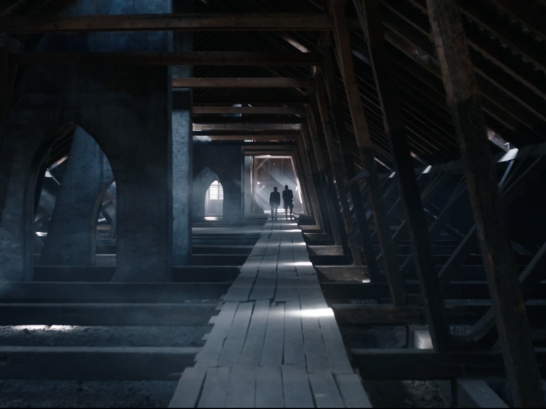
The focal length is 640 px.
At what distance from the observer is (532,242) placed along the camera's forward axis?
9.59 m

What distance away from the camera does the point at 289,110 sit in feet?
49.1

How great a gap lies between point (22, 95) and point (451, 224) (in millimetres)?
8107

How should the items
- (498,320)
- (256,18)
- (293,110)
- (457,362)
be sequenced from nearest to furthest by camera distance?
(498,320), (457,362), (256,18), (293,110)

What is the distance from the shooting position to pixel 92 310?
650 centimetres

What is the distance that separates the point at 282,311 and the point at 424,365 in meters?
1.25

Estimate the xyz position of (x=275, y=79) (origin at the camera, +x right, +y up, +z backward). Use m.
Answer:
(0.05, 2.22, -11.44)

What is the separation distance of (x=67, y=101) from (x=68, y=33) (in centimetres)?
107

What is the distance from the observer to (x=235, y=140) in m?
22.5

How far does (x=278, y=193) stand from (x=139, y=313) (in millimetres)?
18065

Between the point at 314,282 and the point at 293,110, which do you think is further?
the point at 293,110

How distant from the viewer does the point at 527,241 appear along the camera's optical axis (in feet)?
31.7

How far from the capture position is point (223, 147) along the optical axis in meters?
23.5

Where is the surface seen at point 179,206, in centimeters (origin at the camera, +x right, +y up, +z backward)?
(-165, -4, -1137)

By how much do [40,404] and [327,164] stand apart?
7559mm

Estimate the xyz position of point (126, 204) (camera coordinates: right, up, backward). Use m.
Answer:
(-2.09, 0.00, -9.16)

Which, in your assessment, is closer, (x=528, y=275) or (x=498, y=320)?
(x=498, y=320)

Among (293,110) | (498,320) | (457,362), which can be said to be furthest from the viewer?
(293,110)

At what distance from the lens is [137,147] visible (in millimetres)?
9141

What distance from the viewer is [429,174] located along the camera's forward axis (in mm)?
11281

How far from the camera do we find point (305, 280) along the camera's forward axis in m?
7.14

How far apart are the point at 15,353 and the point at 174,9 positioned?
7.81 meters

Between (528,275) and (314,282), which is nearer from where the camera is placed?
(528,275)
